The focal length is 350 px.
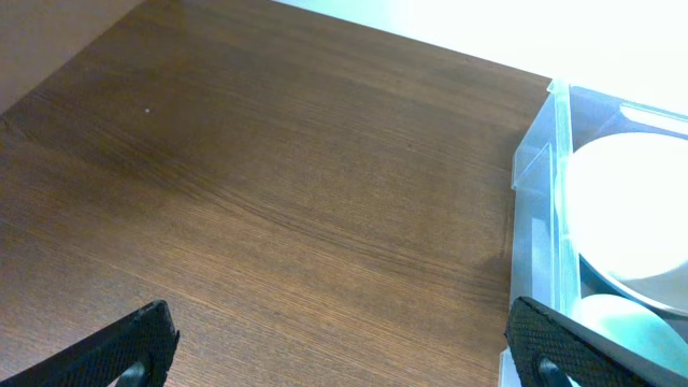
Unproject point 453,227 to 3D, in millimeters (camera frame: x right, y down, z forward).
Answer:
(128, 39, 416)

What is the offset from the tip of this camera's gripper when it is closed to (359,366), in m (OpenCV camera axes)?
(0.014, 0.129, 0.235)

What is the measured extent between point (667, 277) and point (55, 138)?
0.735 meters

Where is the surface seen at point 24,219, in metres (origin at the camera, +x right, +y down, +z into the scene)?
(-0.353, 0.027, 0.379)

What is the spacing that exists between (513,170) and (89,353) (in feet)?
1.600

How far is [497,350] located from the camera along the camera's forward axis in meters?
0.347

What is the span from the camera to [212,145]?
452 mm

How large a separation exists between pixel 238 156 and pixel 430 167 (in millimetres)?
250

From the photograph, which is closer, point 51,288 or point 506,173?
point 51,288

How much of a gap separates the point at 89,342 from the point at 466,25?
629 millimetres

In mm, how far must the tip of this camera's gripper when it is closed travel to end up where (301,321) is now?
271

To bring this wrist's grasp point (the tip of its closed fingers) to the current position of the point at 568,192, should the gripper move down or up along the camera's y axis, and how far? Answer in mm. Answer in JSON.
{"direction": "up", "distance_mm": 35}

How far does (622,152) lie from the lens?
41.1cm

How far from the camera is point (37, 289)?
13.46 inches

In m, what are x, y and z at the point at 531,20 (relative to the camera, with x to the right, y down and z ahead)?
(0.283, -0.264, 0.525)

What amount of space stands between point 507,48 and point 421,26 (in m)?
0.146

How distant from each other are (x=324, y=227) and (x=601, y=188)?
1.120 feet

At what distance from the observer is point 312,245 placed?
39.0 cm

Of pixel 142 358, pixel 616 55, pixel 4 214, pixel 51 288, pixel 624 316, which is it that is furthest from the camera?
pixel 616 55

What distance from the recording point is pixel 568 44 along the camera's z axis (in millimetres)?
534

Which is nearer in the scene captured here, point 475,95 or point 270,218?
point 270,218

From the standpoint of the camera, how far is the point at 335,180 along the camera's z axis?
43.8 cm

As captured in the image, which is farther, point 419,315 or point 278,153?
point 278,153

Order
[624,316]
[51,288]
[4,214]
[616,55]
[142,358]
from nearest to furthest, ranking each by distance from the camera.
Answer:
[142,358] → [624,316] → [51,288] → [4,214] → [616,55]

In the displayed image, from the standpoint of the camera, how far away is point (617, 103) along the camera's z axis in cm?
39.0

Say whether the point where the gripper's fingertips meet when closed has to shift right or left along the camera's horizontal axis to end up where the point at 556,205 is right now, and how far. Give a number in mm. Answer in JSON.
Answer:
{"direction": "right", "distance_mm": 179}

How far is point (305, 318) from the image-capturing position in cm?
34.9
